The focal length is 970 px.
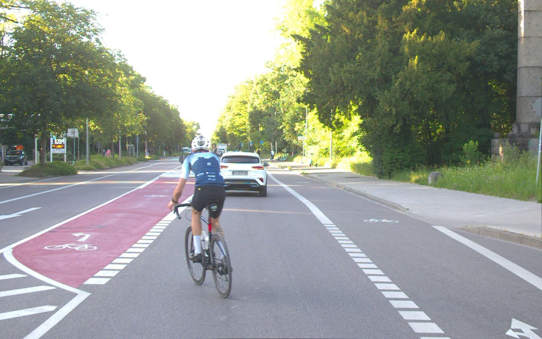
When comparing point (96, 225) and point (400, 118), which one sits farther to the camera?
point (400, 118)

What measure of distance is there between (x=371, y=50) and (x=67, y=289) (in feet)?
116

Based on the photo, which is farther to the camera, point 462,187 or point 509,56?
point 509,56

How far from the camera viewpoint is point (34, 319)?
8.78 m

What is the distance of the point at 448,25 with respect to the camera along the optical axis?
4708cm

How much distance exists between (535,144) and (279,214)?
23789mm

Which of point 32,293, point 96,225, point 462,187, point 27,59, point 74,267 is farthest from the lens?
point 27,59

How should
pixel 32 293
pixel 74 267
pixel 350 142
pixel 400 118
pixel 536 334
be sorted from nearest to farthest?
pixel 536 334 < pixel 32 293 < pixel 74 267 < pixel 400 118 < pixel 350 142

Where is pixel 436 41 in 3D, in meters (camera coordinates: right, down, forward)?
(7.85, -5.81, 45.29)

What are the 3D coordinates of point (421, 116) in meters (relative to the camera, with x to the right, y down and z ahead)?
(8.48, -2.72, 53.65)

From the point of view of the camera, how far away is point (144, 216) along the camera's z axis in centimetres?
2145

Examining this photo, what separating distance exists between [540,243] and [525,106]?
3244cm

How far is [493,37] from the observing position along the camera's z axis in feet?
152

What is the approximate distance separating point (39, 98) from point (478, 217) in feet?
132

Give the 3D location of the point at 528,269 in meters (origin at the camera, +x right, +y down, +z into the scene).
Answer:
(3.62, 1.43, 13.51)

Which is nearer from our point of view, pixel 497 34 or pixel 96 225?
pixel 96 225

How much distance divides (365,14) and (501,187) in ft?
58.1

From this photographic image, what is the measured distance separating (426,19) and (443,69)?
109 inches

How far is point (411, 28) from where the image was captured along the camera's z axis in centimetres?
4599

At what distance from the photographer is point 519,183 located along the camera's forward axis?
30.3 meters

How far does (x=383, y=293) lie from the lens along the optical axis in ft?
35.7

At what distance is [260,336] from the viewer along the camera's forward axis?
26.8ft

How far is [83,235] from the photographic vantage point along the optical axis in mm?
16809
